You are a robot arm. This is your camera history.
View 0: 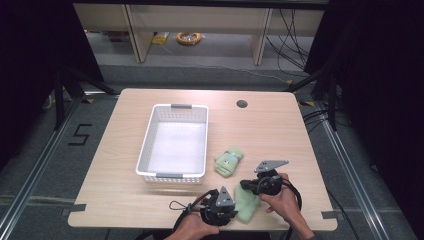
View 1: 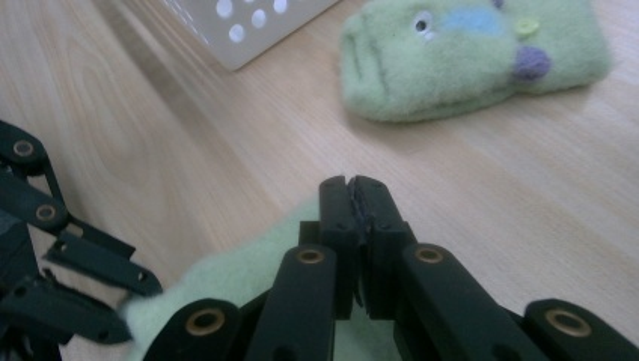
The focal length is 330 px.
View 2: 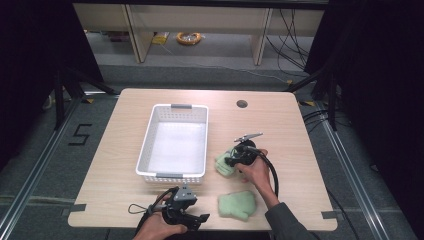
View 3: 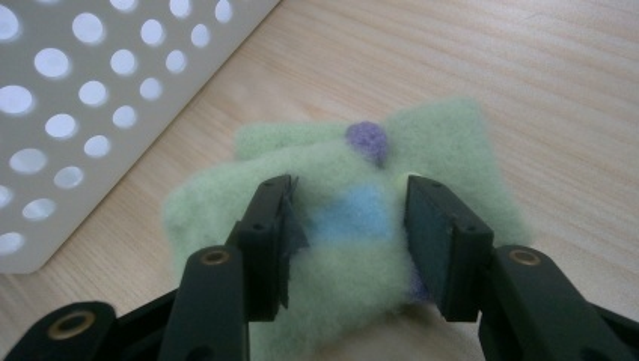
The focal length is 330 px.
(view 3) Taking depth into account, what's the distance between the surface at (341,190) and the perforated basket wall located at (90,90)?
~92 mm

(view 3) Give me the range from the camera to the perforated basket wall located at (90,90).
~110 mm

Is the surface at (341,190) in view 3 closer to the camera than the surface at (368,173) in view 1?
Yes

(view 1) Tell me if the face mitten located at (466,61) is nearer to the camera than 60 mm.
No

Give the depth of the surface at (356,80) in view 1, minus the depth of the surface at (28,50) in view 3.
63 mm

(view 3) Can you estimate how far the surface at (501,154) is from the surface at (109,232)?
~158 mm

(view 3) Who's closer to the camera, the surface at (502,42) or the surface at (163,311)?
The surface at (163,311)

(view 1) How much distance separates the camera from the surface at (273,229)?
~140 mm

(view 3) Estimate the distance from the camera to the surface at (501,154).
~120 mm

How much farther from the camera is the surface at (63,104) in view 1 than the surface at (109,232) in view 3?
81 mm

